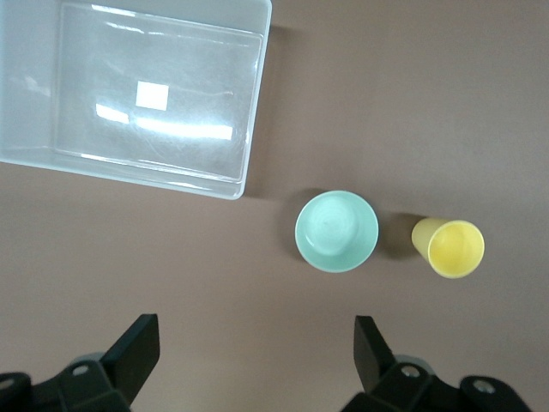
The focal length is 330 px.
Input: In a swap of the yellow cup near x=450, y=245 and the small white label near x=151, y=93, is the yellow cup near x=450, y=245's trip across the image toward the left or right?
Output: left
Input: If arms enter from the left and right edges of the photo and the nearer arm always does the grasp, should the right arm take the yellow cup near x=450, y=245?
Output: yes
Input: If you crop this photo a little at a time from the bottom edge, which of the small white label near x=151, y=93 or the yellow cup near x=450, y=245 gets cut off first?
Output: the yellow cup
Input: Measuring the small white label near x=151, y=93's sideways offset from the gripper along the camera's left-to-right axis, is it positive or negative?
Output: negative
